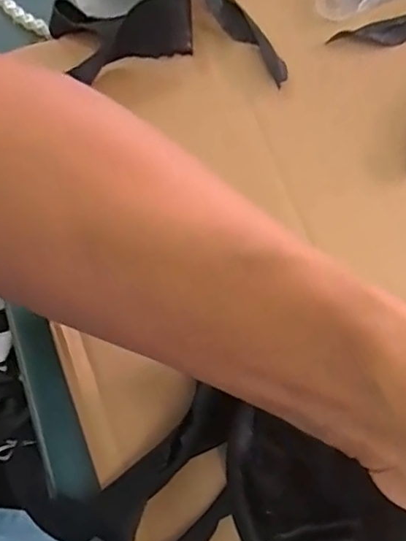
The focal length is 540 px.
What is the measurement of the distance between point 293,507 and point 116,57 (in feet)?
0.802

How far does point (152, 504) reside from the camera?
227mm

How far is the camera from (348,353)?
13.5 cm

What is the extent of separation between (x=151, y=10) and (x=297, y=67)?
7.7 cm

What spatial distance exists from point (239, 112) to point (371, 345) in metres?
0.190

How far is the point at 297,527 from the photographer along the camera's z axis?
16.3 cm

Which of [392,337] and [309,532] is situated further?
[309,532]

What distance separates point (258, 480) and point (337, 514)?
0.029m

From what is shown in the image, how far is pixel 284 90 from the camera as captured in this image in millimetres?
291

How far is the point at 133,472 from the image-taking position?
22.5 centimetres

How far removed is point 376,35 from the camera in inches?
11.80

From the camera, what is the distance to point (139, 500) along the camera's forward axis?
0.218 m

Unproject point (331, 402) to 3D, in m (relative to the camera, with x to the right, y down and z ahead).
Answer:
(0.036, 0.037, 0.142)

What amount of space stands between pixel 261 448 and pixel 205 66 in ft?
0.687

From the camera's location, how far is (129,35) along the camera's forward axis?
298 mm

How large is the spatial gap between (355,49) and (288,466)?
23.0cm

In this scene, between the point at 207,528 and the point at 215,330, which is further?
the point at 207,528

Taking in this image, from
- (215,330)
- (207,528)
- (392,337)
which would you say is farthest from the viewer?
(207,528)

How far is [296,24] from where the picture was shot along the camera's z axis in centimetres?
30.7

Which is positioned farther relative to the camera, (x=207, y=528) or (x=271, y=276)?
(x=207, y=528)

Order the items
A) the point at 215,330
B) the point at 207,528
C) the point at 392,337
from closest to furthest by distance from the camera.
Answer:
the point at 392,337 → the point at 215,330 → the point at 207,528

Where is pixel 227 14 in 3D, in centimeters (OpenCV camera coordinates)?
(1.6, -13.3, 30.9)

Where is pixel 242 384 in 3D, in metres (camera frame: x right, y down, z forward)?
(0.012, 0.035, 0.160)
